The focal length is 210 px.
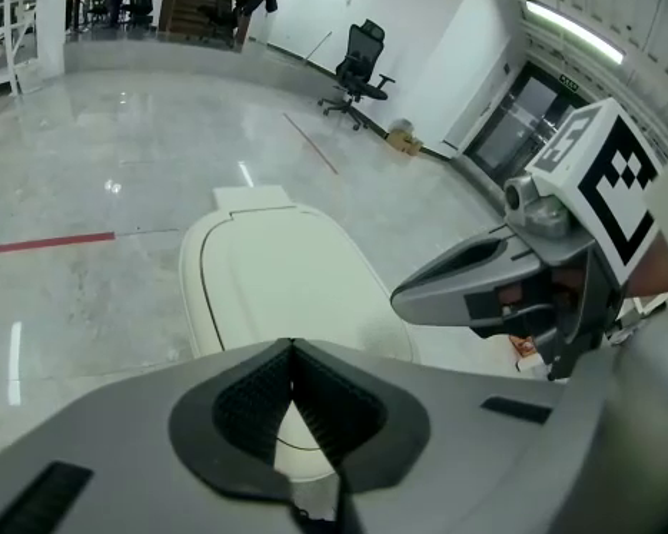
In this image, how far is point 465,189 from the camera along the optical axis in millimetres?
3044

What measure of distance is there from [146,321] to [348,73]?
266.8 cm

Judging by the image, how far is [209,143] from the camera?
867 mm

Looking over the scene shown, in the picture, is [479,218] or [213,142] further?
[479,218]

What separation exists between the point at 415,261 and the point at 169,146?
1357mm

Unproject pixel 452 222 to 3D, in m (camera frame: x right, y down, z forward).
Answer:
(1.034, -0.355, 1.794)

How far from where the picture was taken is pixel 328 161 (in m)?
1.32

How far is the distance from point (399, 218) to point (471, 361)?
0.86 meters

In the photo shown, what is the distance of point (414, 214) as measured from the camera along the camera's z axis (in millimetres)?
1475

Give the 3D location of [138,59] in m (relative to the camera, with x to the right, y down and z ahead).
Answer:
(-1.799, -1.998, 0.948)

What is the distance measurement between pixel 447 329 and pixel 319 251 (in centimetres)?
96.4

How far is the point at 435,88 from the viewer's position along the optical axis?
2.10m

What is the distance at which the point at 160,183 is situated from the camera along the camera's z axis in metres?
0.61

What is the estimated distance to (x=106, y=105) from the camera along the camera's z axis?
0.63 metres

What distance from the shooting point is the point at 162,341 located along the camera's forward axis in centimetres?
41.3

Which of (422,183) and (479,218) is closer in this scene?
(422,183)

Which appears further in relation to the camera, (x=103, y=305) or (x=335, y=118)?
(x=335, y=118)

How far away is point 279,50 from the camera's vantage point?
3.23m

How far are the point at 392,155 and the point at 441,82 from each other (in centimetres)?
129.5

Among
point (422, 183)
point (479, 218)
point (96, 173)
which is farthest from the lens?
point (479, 218)

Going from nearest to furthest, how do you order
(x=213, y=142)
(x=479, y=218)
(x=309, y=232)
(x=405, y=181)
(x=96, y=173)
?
(x=309, y=232) < (x=96, y=173) < (x=213, y=142) < (x=405, y=181) < (x=479, y=218)

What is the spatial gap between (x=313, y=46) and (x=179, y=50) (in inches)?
103.61

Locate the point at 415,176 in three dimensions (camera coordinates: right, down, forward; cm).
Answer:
(84.2, -87.3, 204.4)
